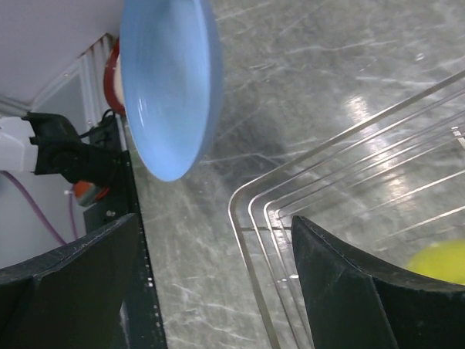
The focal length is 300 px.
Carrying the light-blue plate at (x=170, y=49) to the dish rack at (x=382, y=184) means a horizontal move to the right in the frame.
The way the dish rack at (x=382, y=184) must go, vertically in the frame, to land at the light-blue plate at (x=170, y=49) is up.
